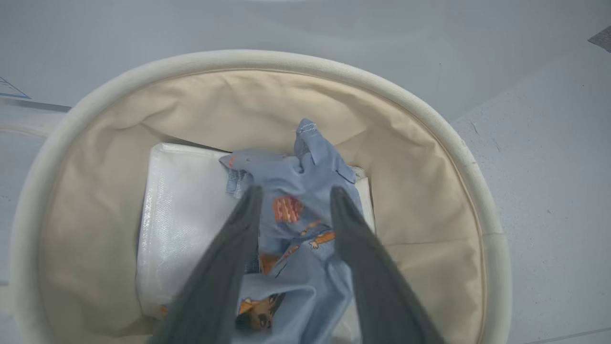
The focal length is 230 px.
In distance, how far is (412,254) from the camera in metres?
0.197

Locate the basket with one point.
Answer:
(267, 60)

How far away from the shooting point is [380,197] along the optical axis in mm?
231

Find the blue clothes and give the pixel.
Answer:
[310, 157]
